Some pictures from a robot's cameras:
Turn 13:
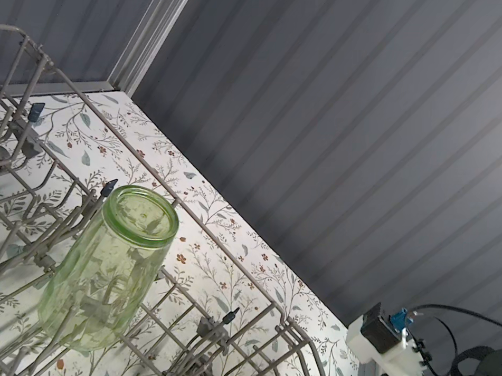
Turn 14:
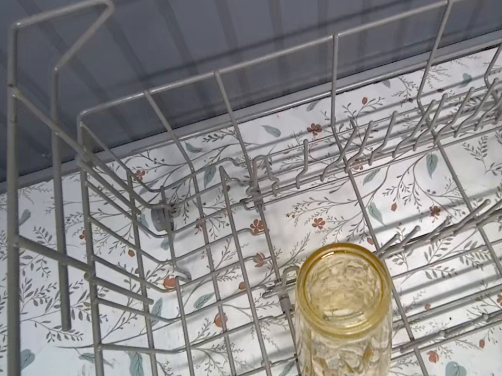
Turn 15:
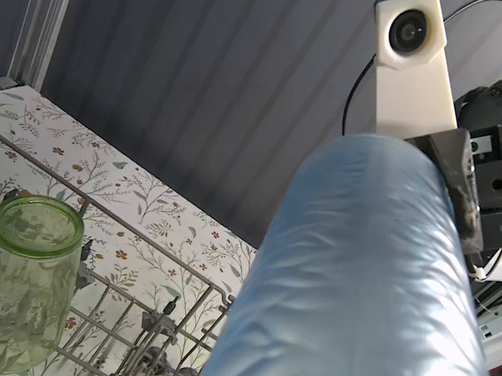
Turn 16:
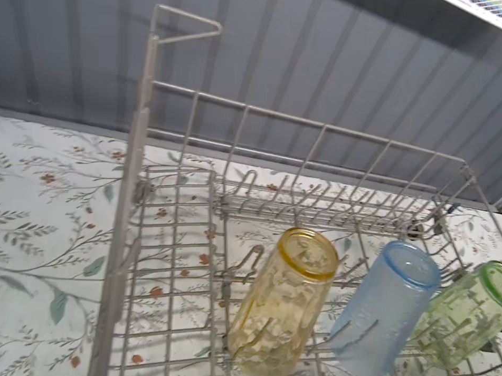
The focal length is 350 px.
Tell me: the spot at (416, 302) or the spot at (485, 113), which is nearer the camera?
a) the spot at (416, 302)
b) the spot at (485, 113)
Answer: a
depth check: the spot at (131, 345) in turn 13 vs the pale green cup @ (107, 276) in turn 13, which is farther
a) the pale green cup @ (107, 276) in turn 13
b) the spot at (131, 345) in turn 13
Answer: b
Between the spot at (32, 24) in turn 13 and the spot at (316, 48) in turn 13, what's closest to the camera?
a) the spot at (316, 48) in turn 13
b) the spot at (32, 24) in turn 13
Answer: b
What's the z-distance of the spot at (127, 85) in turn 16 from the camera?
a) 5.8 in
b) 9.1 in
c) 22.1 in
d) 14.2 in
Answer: c
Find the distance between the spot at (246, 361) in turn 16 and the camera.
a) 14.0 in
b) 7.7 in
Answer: a
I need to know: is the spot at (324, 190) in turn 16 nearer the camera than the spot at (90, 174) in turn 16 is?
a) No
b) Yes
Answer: a
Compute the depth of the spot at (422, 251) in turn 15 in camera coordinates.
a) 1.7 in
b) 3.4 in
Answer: b
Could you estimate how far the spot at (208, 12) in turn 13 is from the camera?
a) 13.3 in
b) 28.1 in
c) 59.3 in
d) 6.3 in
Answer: b
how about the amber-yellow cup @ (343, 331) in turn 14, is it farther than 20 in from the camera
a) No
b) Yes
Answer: a
